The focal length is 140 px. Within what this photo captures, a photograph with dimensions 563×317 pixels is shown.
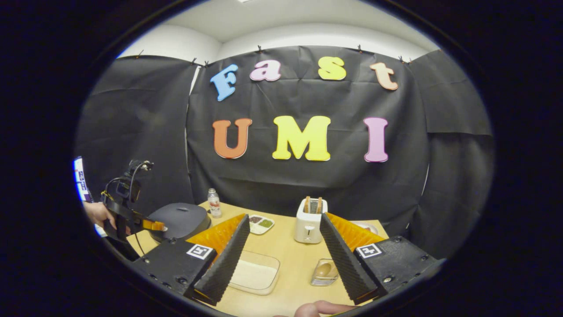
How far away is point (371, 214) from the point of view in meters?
0.787

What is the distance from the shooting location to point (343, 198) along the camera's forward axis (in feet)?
2.723

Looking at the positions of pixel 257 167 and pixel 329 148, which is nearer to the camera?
pixel 329 148

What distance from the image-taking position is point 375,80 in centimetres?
69.6

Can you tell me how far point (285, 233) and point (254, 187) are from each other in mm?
434

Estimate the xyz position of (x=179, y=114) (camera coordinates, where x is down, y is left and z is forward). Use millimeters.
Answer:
(-408, 808, 819)

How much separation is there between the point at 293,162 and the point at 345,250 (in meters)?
0.823

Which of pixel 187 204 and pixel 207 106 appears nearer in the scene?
pixel 187 204

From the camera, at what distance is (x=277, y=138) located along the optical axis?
2.980ft

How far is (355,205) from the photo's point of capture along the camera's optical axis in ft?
2.673

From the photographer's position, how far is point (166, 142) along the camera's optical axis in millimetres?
782

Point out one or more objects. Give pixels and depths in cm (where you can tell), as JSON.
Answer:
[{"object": "white toaster", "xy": [309, 222], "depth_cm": 50.8}, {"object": "cooker", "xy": [180, 219], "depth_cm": 34.5}, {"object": "clear rice container", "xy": [255, 274]}, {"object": "wire chopstick holder", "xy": [324, 272]}]

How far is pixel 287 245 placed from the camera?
523 mm

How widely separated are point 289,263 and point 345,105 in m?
1.023

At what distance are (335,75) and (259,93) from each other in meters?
0.574

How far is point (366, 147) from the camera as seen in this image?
2.544 feet

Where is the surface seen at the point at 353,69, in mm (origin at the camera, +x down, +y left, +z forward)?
(-771, -520, 737)

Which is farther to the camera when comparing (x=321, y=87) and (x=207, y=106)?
(x=207, y=106)
